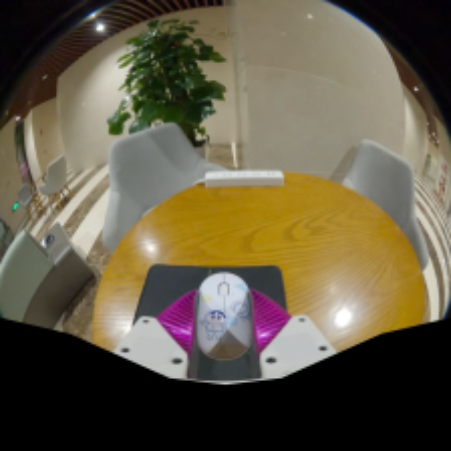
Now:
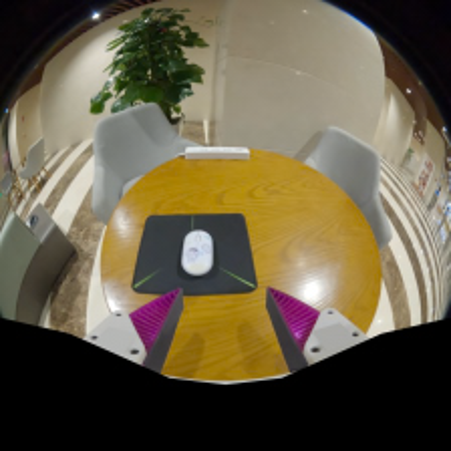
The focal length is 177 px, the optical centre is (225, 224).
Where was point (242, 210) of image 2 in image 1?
[278, 259]
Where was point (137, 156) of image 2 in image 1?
[158, 181]
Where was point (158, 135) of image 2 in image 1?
[179, 159]
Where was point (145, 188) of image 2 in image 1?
[154, 225]
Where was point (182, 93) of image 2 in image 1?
[203, 112]
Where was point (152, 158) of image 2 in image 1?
[174, 183]
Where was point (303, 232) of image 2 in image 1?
[355, 285]
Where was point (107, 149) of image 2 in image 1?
[124, 174]
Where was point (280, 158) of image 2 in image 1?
[320, 181]
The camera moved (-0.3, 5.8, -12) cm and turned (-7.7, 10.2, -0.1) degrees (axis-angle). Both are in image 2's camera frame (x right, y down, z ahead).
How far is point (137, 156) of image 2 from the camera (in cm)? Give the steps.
Same point in image 1: (158, 181)
Lens distortion: too large to triangulate
Estimated depth: about 97.0 cm
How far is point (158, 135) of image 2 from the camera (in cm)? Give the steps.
Same point in image 1: (179, 159)
Lens distortion: too large to triangulate
Estimated depth: about 100.1 cm
